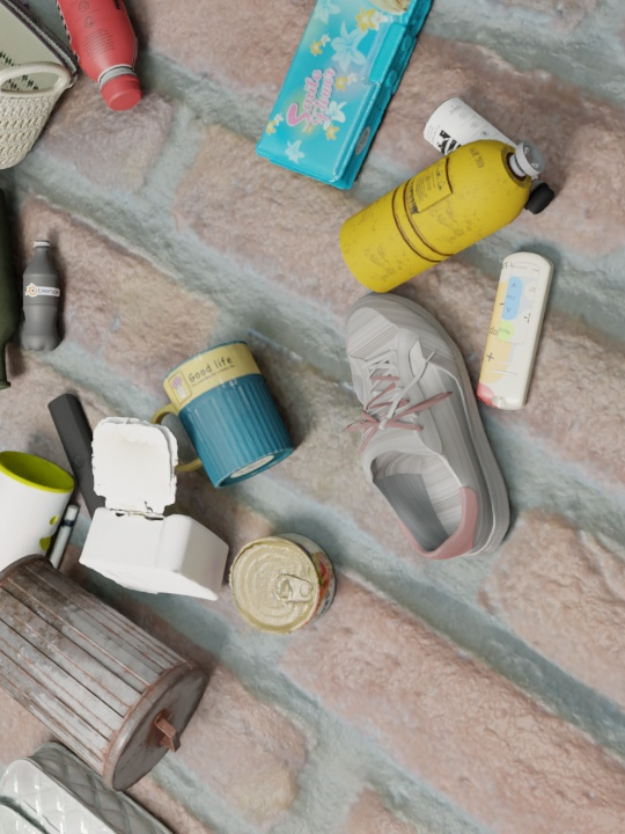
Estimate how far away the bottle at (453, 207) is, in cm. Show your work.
Edges: (347, 267), (537, 153)
True size parallel to the image plane ≈ 17.1 cm
Size in the image = √((537 - 347)² + (267 - 153)²) = 222 px
Focal length ≈ 1060 px
Depth = focal length × true size / size in the image = 1060 × 17.1 / 222 = 81.6 cm
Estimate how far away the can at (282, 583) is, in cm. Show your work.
Edges: (228, 582), (336, 582)
True size parallel to the image plane ≈ 9.4 cm
Size in the image = 336 - 228 = 108 px
Depth = focal length × true size / size in the image = 1060 × 9.4 / 108 = 92.3 cm
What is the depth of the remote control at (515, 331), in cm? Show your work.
Edges: (531, 252), (498, 408)
True size parallel to the image plane ≈ 12.7 cm
Size in the image = √((531 - 498)² + (408 - 252)²) = 159 px
Depth = focal length × true size / size in the image = 1060 × 12.7 / 159 = 84.7 cm
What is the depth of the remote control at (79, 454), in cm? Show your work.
Edges: (61, 394), (101, 507)
True size parallel to the image plane ≈ 11.8 cm
Size in the image = √((101 - 61)² + (507 - 394)²) = 120 px
Depth = focal length × true size / size in the image = 1060 × 11.8 / 120 = 104.2 cm
